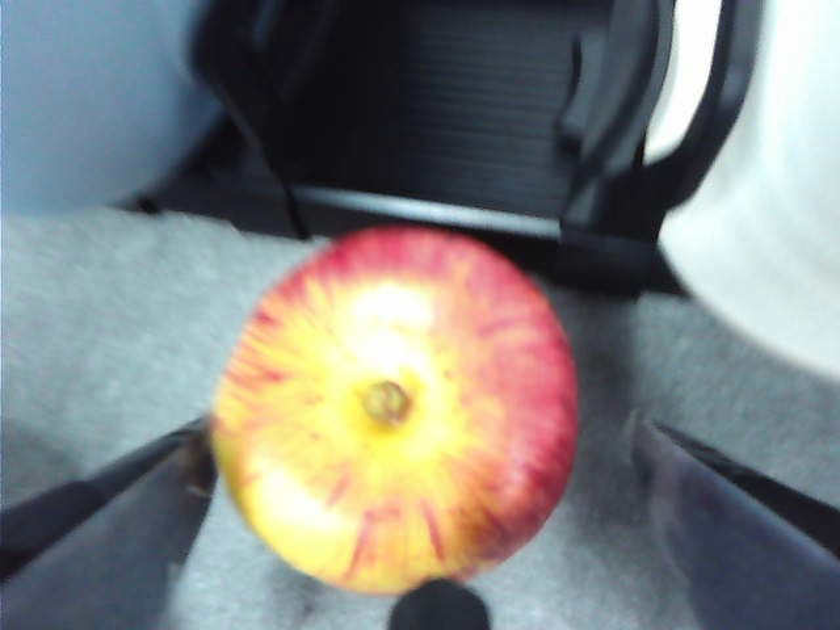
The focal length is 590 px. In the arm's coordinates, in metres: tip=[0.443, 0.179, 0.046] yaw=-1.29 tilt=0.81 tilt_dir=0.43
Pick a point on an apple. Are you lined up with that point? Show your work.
Apple: at (394, 407)
Spot straight below the gripper: (429, 427)
Error right in the image: about -0.001 m
Error up in the image: about -0.006 m (measured in the arm's xy plane; from this camera angle, the point appears above the landing spot)
Image right, in the arm's axes = (cos(yaw), sin(yaw)) = (cos(-1.29), sin(-1.29)) = (0.277, -0.961)
Image up, in the arm's axes = (-sin(yaw), cos(yaw)) = (0.961, 0.277)
Move = error right * image right + error up * image up = -0.001 * (0.277, -0.961) + (-0.006) * (0.961, 0.277) = (-0.006, -0.001) m
Goal = tip + move = (0.443, 0.179) + (-0.006, -0.001) = (0.437, 0.178) m
Length of the move = sqrt((-0.006)^2 + (-0.001)^2) = 0.006 m
Lined up (within 0.02 m)? 0.006 < 0.02, so yes
